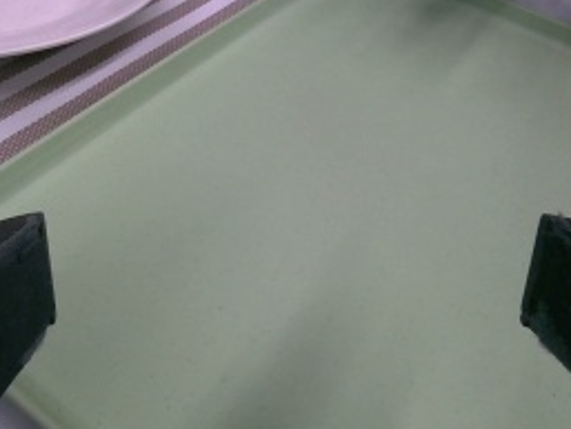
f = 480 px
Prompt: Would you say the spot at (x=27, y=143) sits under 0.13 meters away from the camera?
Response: no

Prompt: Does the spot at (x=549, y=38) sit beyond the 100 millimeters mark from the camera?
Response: yes

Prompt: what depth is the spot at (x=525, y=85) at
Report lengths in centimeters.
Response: Its depth is about 30.5 centimeters.

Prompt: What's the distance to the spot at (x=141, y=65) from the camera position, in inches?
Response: I'd say 10.0 inches.

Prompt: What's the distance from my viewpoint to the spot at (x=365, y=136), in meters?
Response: Depth: 0.246 meters.

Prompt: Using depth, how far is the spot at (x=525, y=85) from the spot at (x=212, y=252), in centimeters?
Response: About 23.2 centimeters apart.

